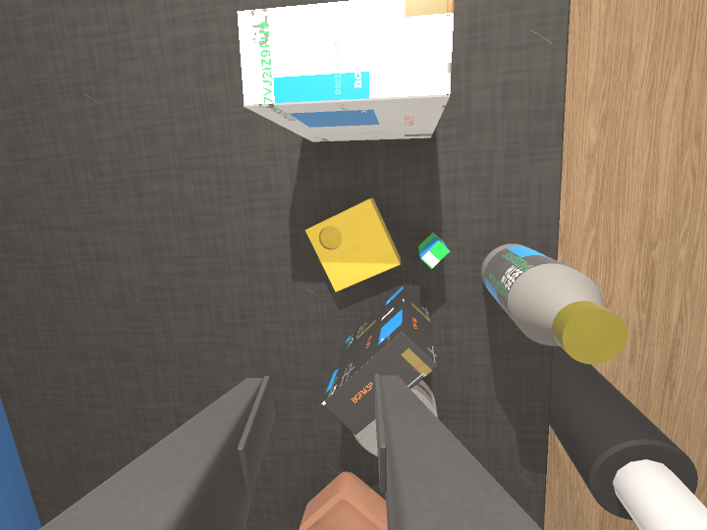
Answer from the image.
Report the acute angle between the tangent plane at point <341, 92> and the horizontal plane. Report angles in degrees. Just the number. 0
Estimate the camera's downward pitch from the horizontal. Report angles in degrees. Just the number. 75
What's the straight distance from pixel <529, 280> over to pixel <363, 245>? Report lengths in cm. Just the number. 13.6
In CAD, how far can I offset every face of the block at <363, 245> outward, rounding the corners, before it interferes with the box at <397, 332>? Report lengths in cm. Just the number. 2.5
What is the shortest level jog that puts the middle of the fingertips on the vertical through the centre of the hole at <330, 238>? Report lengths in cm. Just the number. 4.8
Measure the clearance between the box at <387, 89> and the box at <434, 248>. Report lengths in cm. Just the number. 8.2
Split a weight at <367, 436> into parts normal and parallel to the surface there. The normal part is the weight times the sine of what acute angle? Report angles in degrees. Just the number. 90
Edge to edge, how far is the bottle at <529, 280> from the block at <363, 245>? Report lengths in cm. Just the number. 7.4
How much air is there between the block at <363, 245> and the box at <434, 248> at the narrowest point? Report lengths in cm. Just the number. 1.9
